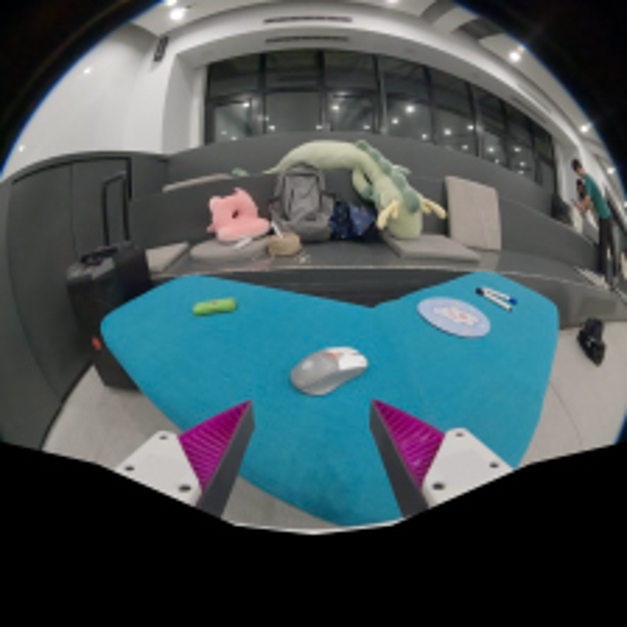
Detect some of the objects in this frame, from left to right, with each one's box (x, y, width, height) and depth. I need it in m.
1. gray cushion: [146, 241, 44, 31], 1.043 m
2. gray cushion: [190, 238, 79, 22], 1.079 m
3. green marker: [193, 297, 42, 19], 0.580 m
4. pink plush pillow: [207, 188, 62, 53], 1.256 m
5. green dragon plush toy: [266, 140, 182, 101], 1.042 m
6. gray backpack: [269, 162, 67, 79], 1.164 m
7. silver computer mouse: [291, 347, 78, 48], 0.355 m
8. dark blue bag: [330, 199, 48, 42], 1.190 m
9. gray cushion: [383, 230, 96, 33], 1.072 m
10. light blue round coaster: [417, 297, 73, 42], 0.525 m
11. gray cushion: [445, 176, 56, 76], 1.245 m

